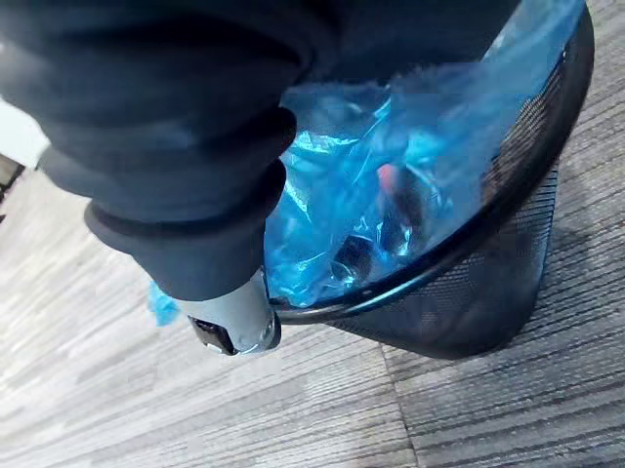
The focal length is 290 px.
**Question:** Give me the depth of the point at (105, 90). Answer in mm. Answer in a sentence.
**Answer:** The camera is separated from the point at (105, 90) by 39 mm.

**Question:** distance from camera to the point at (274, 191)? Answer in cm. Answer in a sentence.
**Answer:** Looking through the camera, the point at (274, 191) is about 7.7 cm away.

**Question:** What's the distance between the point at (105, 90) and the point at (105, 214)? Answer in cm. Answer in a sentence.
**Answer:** The direct distance between the point at (105, 90) and the point at (105, 214) works out to 3.4 cm.

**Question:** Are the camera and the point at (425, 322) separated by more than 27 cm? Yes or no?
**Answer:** No.

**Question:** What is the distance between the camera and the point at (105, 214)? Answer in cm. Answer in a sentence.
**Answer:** The point at (105, 214) appears at a camera distance of 6.5 cm.

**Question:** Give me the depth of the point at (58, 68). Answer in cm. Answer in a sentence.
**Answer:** Measured from the camera, the point at (58, 68) is 3.6 cm away.

